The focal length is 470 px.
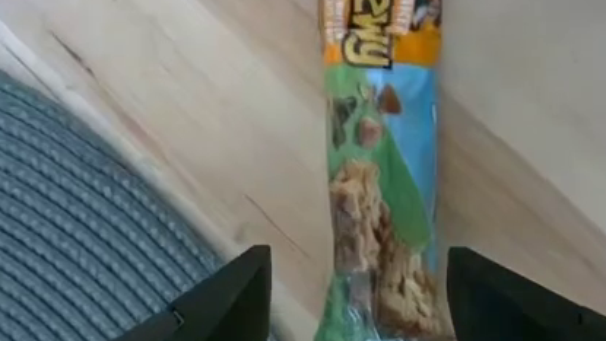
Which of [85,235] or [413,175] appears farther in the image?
[85,235]

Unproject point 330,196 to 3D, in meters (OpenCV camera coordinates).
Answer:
(0.007, 0.007, 0.123)

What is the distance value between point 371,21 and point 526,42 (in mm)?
49

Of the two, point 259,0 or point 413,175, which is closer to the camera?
point 413,175

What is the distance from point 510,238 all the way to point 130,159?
11.3 cm

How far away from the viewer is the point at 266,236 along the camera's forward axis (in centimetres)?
13.9

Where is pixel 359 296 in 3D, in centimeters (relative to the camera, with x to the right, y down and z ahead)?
(1.5, 3.2, 12.0)

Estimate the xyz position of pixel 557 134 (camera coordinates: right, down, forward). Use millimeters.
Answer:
(73, -10, 133)

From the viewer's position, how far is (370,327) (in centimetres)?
12.1

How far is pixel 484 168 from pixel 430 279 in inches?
1.47

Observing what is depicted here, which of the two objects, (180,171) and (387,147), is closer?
(387,147)

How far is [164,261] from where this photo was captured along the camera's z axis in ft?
0.459

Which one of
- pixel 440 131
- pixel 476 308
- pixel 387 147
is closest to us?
pixel 476 308

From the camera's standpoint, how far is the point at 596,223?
13.3 cm

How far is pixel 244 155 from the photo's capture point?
139 millimetres

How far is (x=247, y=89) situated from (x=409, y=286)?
7.1 centimetres

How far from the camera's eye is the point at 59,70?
14.1 centimetres

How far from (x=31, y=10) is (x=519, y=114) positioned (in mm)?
145

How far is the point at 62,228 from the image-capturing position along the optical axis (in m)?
0.141

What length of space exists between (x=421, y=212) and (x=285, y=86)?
5.3cm

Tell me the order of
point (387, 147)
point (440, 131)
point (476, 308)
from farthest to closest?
1. point (440, 131)
2. point (387, 147)
3. point (476, 308)

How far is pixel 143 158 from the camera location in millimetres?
140

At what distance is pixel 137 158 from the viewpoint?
0.141 m
